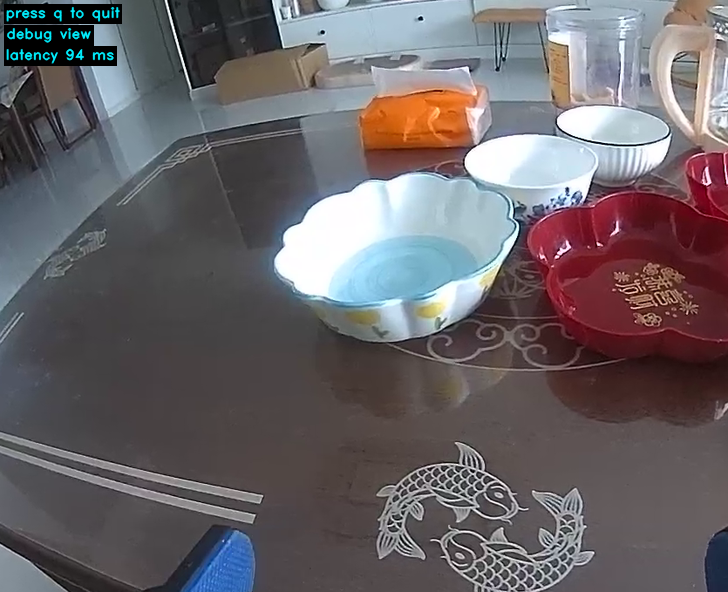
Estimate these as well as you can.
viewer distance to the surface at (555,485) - 25 centimeters.
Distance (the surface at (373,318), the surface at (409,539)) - 14 centimeters.
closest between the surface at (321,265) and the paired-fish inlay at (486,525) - The paired-fish inlay at (486,525).
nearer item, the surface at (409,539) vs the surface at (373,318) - The surface at (409,539).
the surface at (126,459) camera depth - 34 centimeters.
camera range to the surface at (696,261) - 36 centimeters.
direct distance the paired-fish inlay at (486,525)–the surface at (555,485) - 4 centimeters.
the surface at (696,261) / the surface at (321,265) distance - 29 centimeters.
